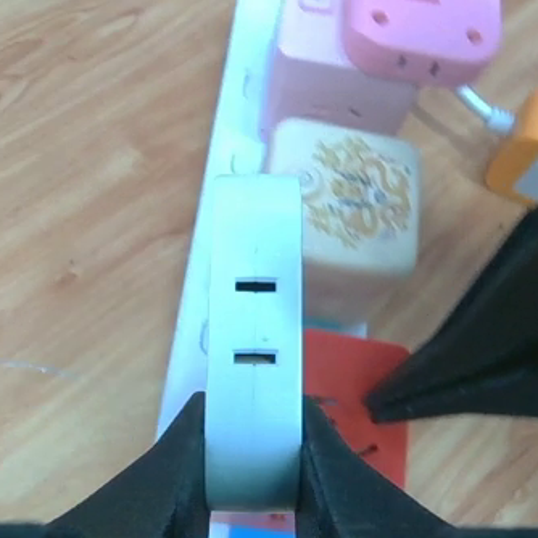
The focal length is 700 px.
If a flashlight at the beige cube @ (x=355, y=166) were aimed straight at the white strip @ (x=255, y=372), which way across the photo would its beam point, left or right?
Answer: left
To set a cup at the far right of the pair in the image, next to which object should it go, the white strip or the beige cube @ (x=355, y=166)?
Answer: the beige cube
